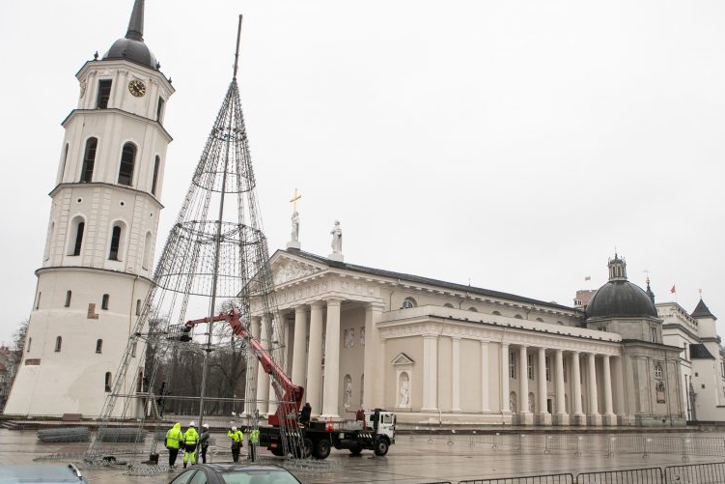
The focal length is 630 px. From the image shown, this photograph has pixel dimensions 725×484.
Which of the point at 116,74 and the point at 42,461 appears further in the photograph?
the point at 116,74

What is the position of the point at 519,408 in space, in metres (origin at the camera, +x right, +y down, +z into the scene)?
(12.74, 13.43, 51.42)

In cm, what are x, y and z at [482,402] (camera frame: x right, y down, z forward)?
(875, 1169, 4641)

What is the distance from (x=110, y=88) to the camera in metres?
37.9

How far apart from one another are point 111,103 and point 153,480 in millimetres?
27545

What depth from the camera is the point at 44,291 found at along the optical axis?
114 ft

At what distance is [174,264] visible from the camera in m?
18.2

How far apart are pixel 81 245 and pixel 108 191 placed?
335 cm

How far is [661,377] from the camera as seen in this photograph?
63.3 meters

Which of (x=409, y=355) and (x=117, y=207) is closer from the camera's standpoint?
(x=117, y=207)

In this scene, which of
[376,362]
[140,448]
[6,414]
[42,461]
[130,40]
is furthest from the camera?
[376,362]

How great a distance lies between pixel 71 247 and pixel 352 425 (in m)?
20.3

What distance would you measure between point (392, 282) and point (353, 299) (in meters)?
3.96

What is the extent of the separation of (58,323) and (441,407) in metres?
25.0

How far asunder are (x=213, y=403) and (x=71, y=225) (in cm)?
4011

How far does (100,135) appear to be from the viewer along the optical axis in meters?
36.8

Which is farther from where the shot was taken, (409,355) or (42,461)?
(409,355)

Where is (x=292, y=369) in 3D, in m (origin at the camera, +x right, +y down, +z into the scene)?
(-5.59, 10.26, 51.36)

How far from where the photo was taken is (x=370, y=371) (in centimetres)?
4680

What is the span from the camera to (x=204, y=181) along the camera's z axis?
18.8 meters

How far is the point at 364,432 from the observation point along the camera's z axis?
974 inches

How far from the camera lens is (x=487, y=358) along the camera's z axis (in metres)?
47.5

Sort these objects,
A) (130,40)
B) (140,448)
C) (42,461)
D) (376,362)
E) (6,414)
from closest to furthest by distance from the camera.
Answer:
(42,461), (140,448), (6,414), (130,40), (376,362)
